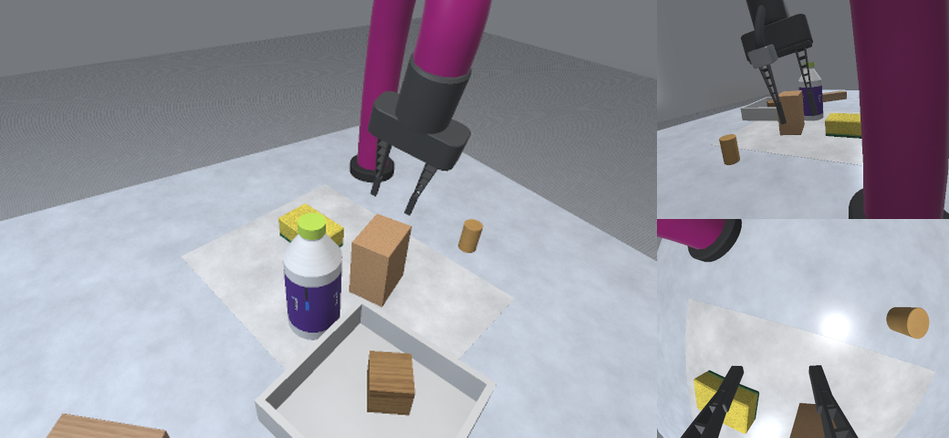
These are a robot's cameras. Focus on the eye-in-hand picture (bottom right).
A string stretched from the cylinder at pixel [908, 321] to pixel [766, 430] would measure 241 millimetres.
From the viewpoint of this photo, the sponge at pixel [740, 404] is 146 millimetres away.
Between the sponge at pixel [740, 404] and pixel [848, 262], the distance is 204 millimetres.
